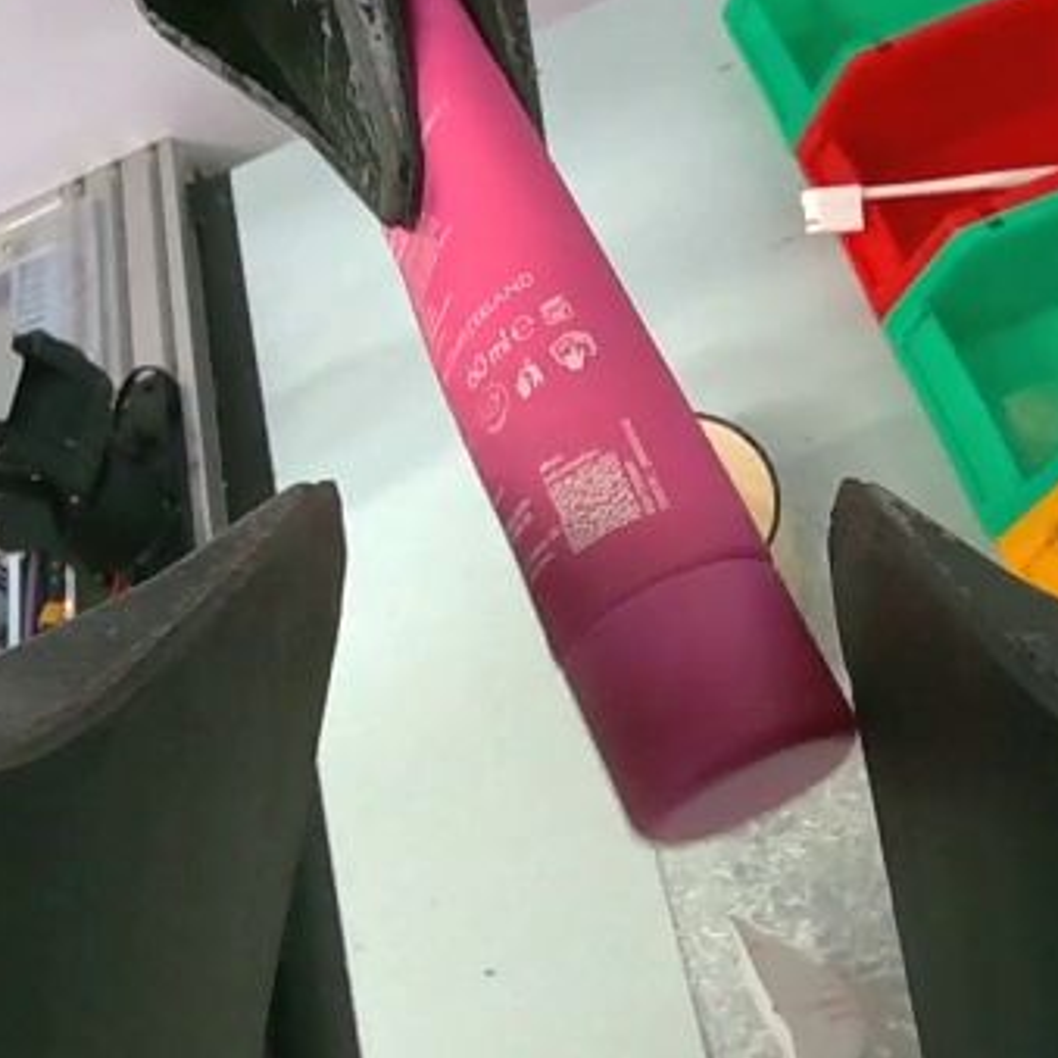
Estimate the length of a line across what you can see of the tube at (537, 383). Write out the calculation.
Real span ≈ 2.9 cm
Edge pixels: (458, 423), (645, 330)
Span in pixels = √((645 - 458)² + (423 - 330)²) = 209 px
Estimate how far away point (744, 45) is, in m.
0.693
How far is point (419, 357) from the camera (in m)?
0.691
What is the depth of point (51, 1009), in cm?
7.1
